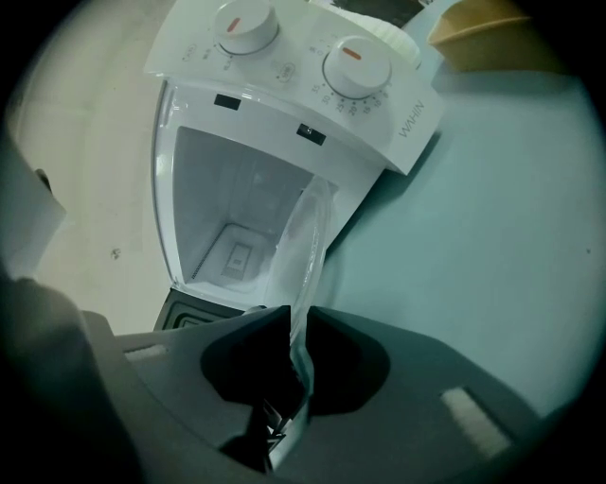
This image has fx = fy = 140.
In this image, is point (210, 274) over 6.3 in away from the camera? Yep.
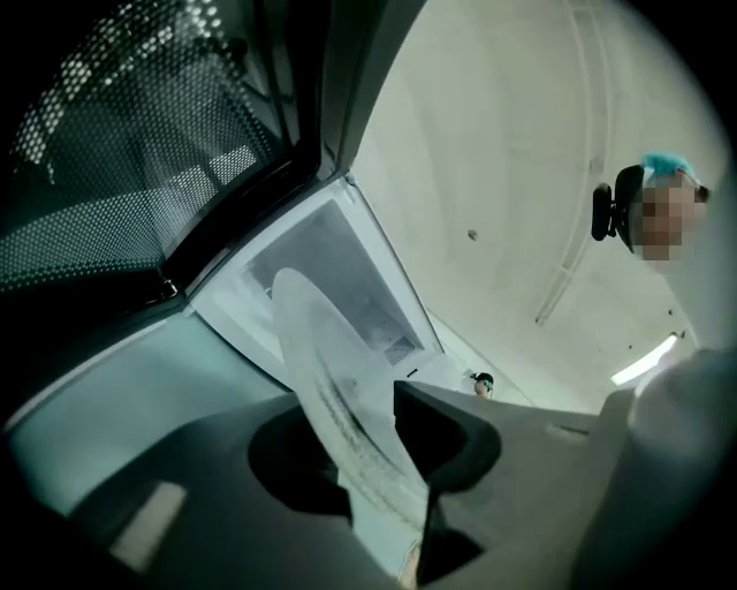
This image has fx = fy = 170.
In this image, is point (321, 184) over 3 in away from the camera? Yep.
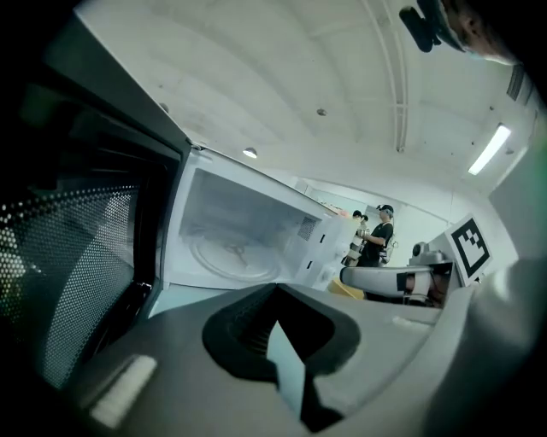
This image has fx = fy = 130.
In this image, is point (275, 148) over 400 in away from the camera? Nope.
